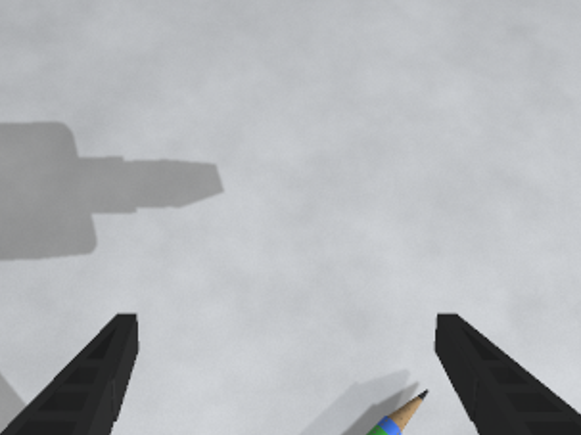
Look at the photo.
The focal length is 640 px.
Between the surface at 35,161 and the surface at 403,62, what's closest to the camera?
The surface at 35,161.
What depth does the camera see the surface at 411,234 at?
Around 32.0 centimeters.
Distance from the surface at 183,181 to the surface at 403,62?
Around 14.3 centimeters.
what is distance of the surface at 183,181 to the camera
Around 31.7 centimeters.
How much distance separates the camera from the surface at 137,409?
Around 27.6 centimeters.
